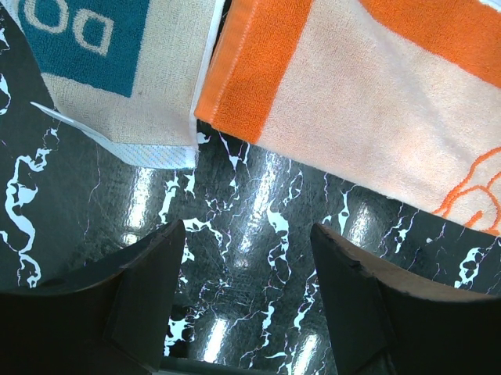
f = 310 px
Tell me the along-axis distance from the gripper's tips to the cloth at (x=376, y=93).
About 13.4 centimeters, forward only.
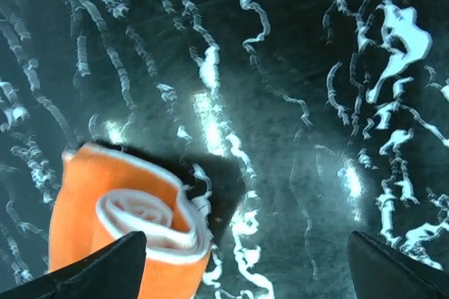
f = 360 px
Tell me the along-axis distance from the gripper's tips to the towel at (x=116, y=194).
About 8.5 centimeters, forward only.
